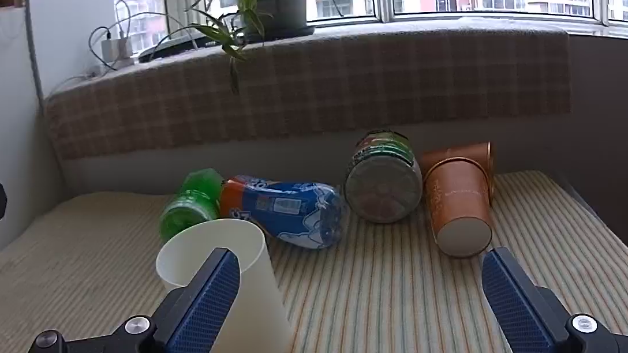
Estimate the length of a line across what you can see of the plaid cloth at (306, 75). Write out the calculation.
True size ≈ 13.3 cm
Edges: (303, 38), (312, 133)
Size in the image = √((312 − 303)² + (133 − 38)²) = 95 px
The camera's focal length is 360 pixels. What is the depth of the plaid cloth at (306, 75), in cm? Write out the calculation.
Depth = focal length × true size / size in the image = 360 × 13.3 / 95 = 50.4 cm
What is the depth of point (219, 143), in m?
0.507
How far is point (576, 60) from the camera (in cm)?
45.0
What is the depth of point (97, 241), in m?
0.362
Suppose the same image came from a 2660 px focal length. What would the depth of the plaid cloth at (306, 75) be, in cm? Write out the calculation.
Depth = focal length × true size / size in the image = 2660 × 13.3 / 95 = 372.4 cm
